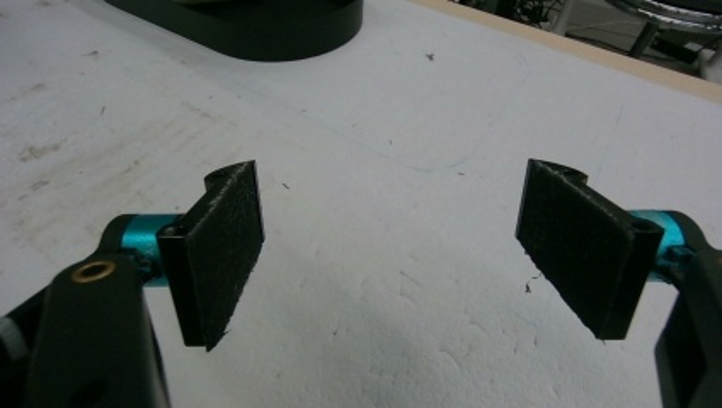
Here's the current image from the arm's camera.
How far is the point at (518, 189) from me, looking through this camera?
A) 110 mm B) 216 mm C) 56 mm D) 425 mm
Answer: B
Give me the depth of the point at (355, 311).
A) 282 mm B) 166 mm C) 480 mm D) 98 mm
Answer: B
The point at (310, 89) is how far from the camera?
A) 568 mm B) 273 mm
Answer: B
